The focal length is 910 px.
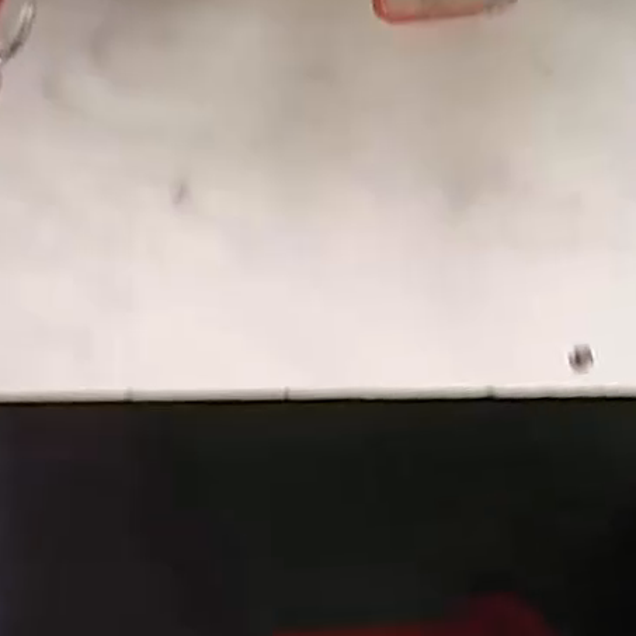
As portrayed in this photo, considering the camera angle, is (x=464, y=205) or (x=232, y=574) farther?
(x=232, y=574)

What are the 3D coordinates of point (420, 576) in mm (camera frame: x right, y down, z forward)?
(83, 211, 732)

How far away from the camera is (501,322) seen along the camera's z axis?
230mm

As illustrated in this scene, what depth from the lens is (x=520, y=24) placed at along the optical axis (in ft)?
0.754

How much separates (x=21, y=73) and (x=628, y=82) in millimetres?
151

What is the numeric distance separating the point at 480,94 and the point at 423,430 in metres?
0.552

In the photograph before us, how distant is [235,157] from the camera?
0.230m

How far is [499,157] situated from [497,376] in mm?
55

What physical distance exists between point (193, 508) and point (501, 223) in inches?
10.21

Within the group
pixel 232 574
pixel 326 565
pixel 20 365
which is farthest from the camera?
pixel 326 565

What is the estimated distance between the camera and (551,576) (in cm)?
71.0

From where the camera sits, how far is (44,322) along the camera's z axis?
8.93 inches

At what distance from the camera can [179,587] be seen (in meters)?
0.422

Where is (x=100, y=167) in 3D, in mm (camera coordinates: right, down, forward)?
(-53, -37, 230)

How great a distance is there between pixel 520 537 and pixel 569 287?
53.8cm

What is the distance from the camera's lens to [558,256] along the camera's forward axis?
0.756ft

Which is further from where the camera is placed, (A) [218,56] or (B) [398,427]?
(B) [398,427]

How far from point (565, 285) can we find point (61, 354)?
127 mm

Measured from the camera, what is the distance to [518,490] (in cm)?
73.1

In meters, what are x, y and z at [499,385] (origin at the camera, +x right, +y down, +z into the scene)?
(0.046, 0.017, 0.228)

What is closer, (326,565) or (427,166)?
(427,166)

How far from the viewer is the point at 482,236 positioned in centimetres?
23.0

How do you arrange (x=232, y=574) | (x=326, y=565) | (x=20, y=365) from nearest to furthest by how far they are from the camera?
(x=20, y=365) < (x=232, y=574) < (x=326, y=565)
